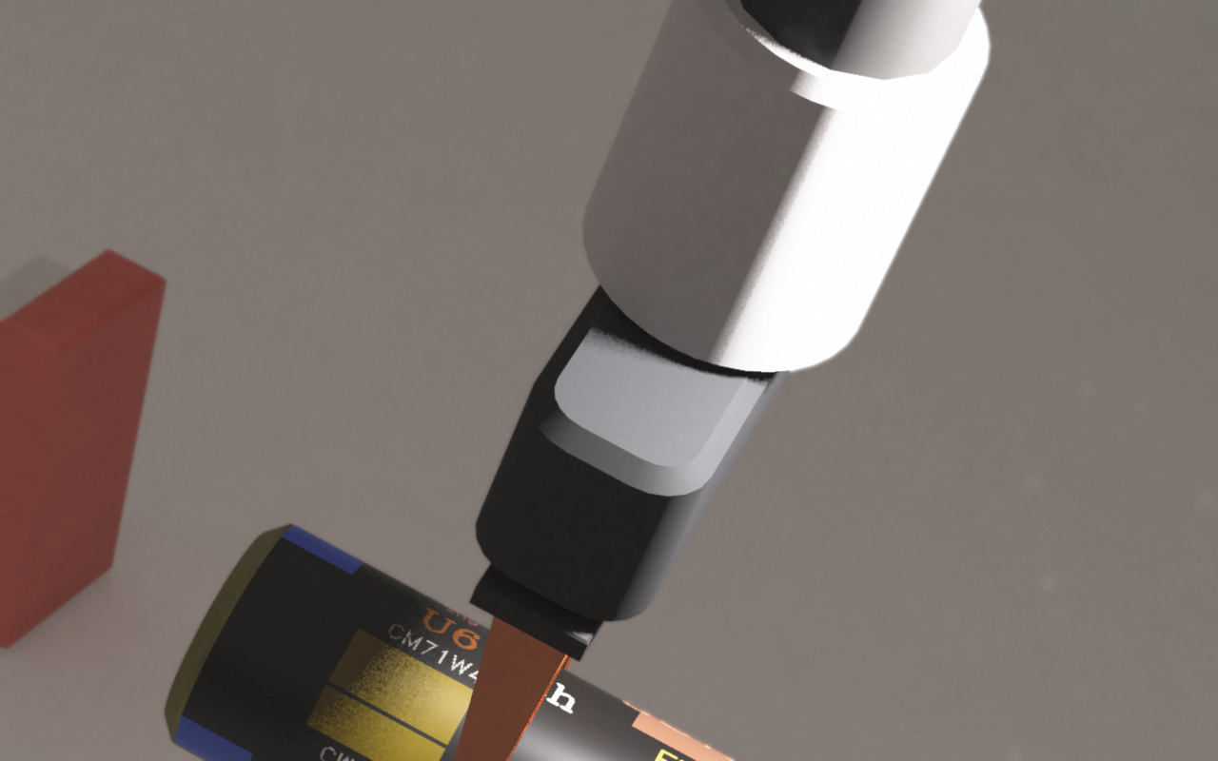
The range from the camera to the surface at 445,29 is 10 feet.
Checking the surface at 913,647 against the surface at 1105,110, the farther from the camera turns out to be the surface at 1105,110.
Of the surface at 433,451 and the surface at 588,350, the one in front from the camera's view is the surface at 588,350.
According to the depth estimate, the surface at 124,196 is 9 feet from the camera.
